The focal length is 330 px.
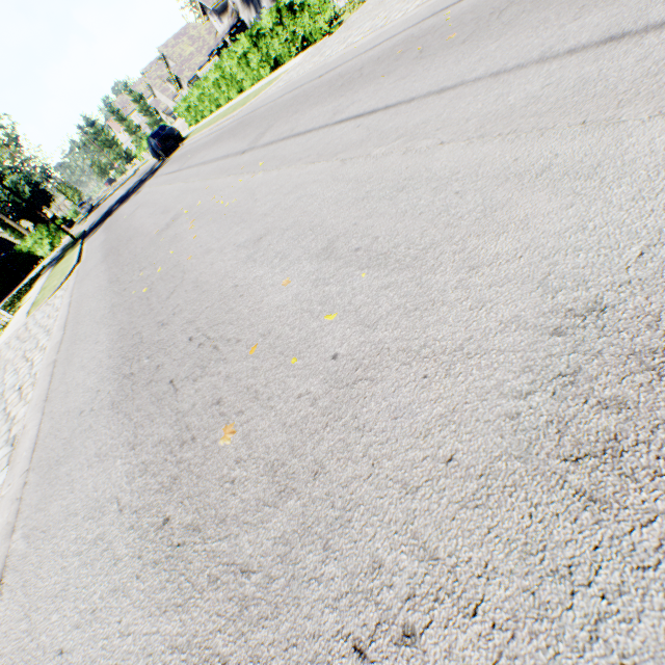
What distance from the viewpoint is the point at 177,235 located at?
6.02 meters

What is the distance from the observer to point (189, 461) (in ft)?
6.46

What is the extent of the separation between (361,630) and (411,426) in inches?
26.6

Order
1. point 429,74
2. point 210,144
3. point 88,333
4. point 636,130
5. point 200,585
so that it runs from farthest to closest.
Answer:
point 210,144, point 88,333, point 429,74, point 636,130, point 200,585

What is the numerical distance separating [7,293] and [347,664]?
164 feet

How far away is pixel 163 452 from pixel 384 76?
17.9 feet

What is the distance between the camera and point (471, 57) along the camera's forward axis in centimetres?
338

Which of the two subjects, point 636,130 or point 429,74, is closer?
point 636,130

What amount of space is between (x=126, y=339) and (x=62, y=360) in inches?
77.6

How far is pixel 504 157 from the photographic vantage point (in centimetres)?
208

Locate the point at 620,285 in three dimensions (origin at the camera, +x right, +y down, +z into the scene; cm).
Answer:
(107, -18, 124)

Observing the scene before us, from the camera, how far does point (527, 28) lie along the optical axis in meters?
3.05

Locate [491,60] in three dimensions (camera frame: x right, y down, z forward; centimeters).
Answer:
(147, -250, 305)

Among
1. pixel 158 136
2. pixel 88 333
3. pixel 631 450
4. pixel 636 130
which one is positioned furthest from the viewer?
pixel 158 136

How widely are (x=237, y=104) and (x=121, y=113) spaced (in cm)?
7921

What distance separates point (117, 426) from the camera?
2.75m

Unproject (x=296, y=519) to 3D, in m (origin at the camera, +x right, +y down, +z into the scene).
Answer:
(-0.15, 0.78, 1.39)

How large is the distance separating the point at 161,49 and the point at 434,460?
60130 mm

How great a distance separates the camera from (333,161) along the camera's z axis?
3.80 m

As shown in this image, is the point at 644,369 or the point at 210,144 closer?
the point at 644,369

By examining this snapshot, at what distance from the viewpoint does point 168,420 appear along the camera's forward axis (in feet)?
7.77

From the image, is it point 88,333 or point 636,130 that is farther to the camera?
point 88,333

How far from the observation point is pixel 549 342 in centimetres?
125
